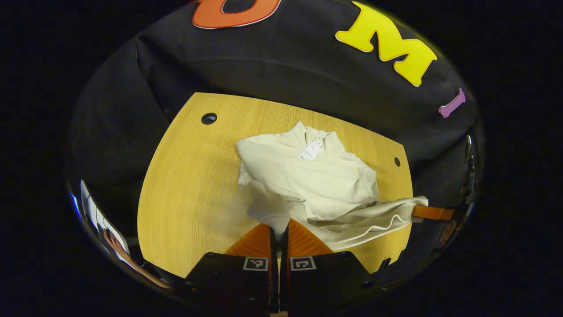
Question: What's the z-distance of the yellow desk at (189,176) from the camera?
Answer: 29.1 centimetres

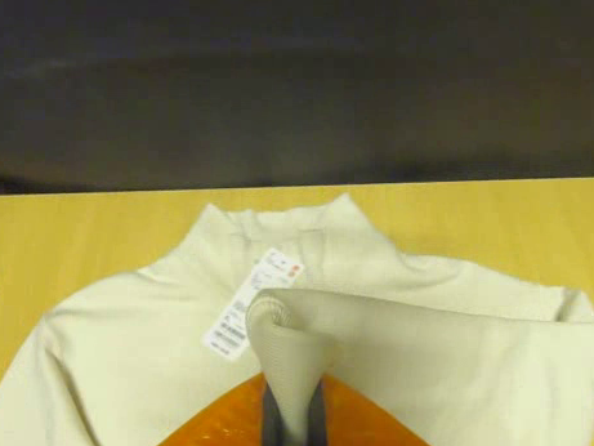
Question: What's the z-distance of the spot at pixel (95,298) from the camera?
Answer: 36.9 centimetres

